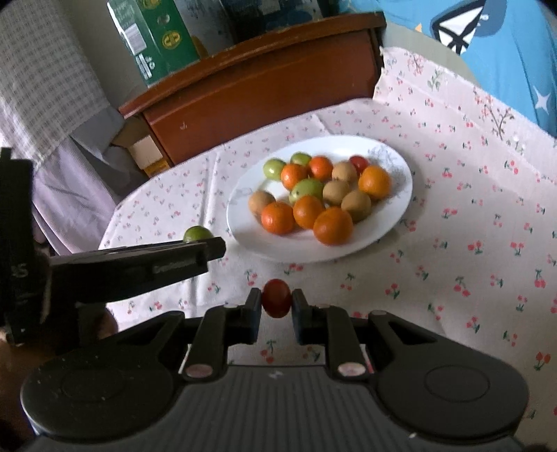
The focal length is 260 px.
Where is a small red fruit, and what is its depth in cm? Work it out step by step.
Position in the image: (276, 298)
Edge pixels: (276, 279), (276, 318)
Apparent size = 318 - 279 = 39 px
Actual size: about 2.1 cm
Depth = focal length * actual size / apparent size = 260 * 2.1 / 39 = 14.0 cm
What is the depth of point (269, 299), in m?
0.133
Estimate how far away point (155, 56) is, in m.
0.319
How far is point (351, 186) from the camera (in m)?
0.255
